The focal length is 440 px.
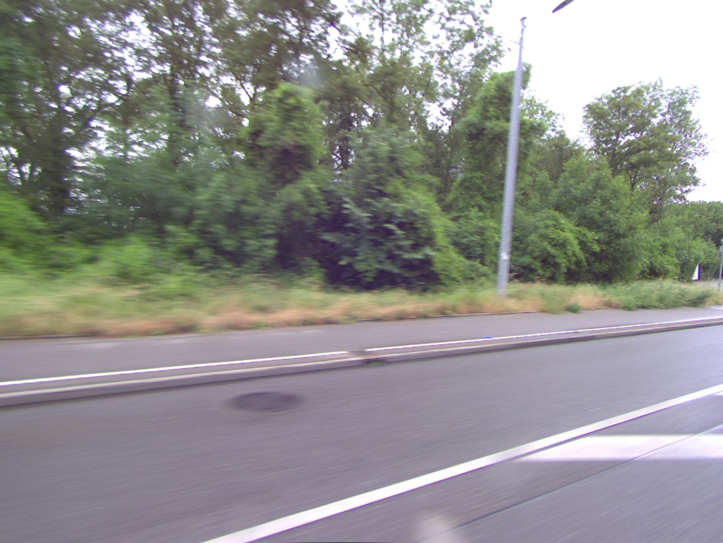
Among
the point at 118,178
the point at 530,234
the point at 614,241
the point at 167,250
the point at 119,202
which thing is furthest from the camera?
the point at 614,241

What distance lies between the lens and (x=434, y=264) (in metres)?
14.3

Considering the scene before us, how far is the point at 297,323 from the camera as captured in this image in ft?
31.4

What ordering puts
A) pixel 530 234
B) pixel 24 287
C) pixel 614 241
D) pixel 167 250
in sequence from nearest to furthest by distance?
pixel 24 287, pixel 167 250, pixel 530 234, pixel 614 241

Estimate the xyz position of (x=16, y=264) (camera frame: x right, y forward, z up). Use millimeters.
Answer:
(-8564, 10668, 158)

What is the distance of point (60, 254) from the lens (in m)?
12.7

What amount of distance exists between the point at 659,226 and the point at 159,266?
51.5m

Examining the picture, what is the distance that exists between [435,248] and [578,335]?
498cm

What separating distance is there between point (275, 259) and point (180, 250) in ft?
10.9

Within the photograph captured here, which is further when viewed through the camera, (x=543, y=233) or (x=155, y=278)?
(x=543, y=233)

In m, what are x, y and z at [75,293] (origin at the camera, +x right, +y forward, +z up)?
(-5.53, 8.34, -0.41)

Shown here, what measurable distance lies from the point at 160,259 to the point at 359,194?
6.64m

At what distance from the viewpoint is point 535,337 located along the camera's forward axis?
9.94 m

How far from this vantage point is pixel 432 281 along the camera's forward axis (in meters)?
18.0

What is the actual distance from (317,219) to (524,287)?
7603 millimetres

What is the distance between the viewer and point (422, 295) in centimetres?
1372

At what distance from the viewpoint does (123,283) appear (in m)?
10.3

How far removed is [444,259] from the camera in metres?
16.1

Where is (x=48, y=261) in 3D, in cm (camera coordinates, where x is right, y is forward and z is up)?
(-902, 1244, 27)

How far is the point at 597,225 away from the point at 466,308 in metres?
15.1

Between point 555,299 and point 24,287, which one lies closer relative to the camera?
point 24,287

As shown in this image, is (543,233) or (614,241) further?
(614,241)

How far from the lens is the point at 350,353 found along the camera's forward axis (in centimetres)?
729
